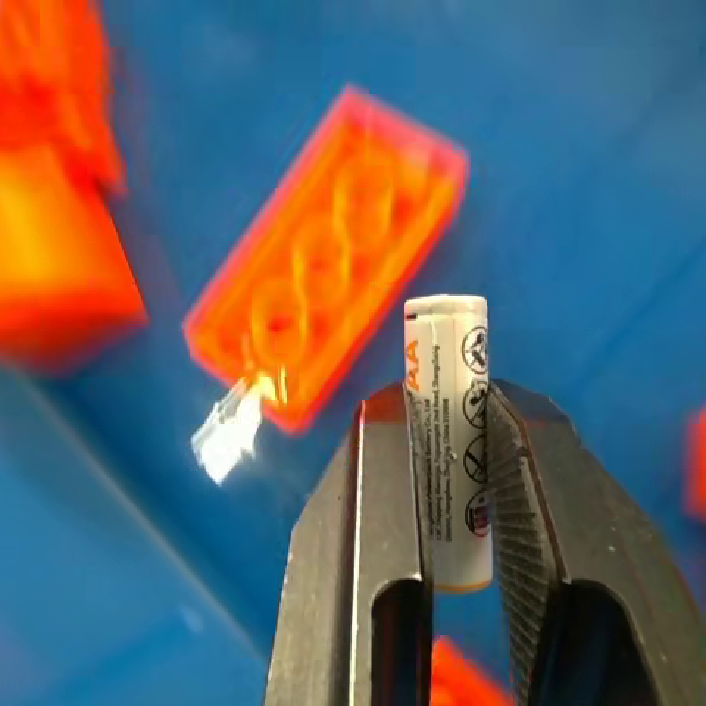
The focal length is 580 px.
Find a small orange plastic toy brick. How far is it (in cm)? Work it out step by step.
Pixel: (366, 199)
Opposite edges: (243, 377), (418, 126)
Size in pixels = √((418 - 243)² + (377 - 126)²) = 306 px
True size ≈ 7.0 cm
Depth = focal length · true size / size in pixels = 580 · 7.0 / 306 = 13.3 cm
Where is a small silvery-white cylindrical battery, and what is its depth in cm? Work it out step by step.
Pixel: (446, 327)
Opposite edges: (445, 296), (451, 591)
Size in pixels = √((451 - 445)² + (591 - 296)²) = 295 px
True size ≈ 4.7 cm
Depth = focal length · true size / size in pixels = 580 · 4.7 / 295 = 9.2 cm
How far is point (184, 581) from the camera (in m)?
0.128
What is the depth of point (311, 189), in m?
0.133
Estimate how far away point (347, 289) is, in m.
0.128
